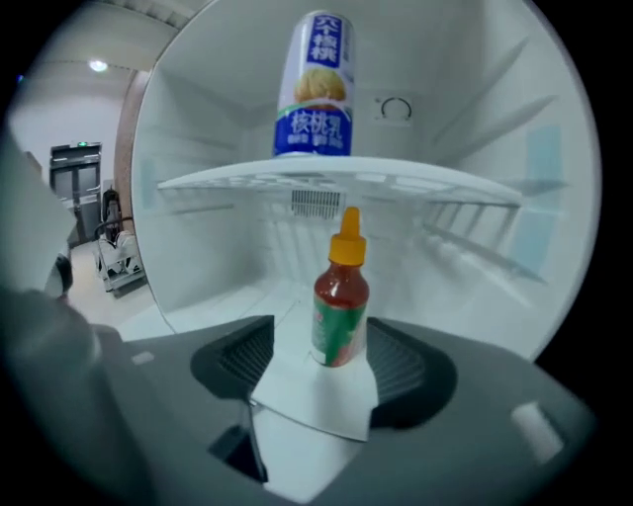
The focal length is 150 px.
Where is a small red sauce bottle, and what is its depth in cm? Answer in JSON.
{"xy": [341, 291], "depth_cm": 12.6}
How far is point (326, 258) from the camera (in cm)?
27.0
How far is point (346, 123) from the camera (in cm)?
7.1
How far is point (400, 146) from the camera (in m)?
0.18
